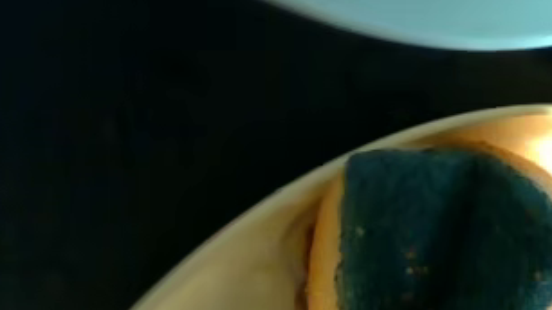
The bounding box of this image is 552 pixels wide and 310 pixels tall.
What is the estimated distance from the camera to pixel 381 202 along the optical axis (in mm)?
77

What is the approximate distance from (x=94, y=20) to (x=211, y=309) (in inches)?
1.88

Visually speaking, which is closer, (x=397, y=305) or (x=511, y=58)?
(x=397, y=305)

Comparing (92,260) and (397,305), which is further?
(92,260)

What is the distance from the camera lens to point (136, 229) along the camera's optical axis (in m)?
0.101

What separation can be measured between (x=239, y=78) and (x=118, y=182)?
25mm

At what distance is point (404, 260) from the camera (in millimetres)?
75

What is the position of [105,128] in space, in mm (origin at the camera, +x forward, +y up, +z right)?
(96, 4, -25)

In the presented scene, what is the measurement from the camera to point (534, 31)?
86mm

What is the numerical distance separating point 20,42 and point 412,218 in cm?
6.0

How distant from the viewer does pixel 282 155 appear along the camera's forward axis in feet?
0.337

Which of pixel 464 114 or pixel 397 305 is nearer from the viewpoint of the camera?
pixel 397 305

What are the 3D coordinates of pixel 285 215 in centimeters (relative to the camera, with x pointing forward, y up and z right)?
(10.0, -1.0, 0.2)

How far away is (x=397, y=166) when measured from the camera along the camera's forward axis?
0.080 metres

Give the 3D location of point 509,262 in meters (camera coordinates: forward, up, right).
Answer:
(0.075, -0.014, 0.032)

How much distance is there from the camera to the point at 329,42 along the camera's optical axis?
0.327 ft

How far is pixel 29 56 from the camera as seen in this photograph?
3.63 inches

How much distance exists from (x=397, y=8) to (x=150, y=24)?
0.037m

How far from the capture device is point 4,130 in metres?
0.094
